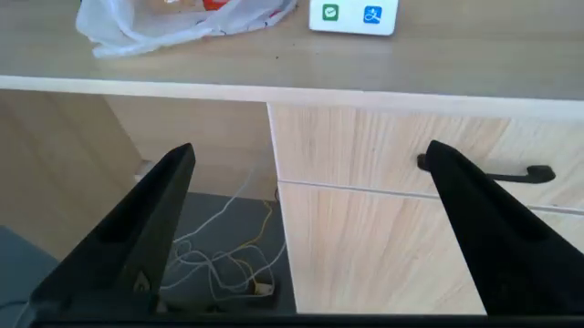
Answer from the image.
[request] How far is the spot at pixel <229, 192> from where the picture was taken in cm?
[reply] 141.4 centimetres
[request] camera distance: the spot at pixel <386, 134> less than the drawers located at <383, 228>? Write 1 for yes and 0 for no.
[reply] 1
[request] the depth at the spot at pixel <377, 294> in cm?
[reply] 65.4 centimetres
